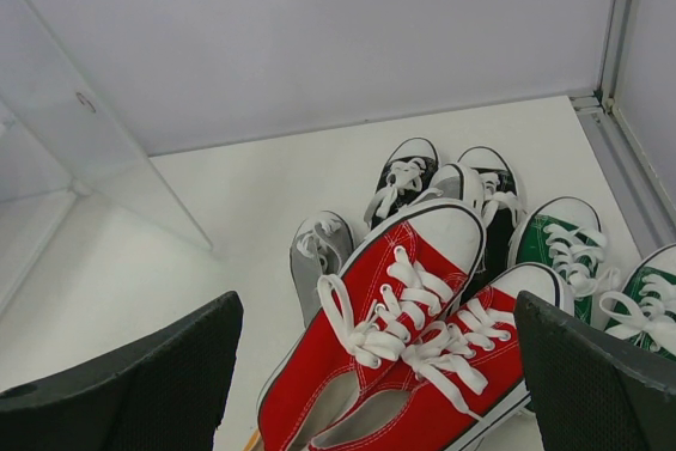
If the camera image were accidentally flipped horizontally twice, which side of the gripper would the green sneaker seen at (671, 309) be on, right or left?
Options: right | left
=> right
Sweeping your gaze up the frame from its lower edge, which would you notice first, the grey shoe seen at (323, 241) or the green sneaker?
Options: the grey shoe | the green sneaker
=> the green sneaker
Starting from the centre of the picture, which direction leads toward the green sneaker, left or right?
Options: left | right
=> right
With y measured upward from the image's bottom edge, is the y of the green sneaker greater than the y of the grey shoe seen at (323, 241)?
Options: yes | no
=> no
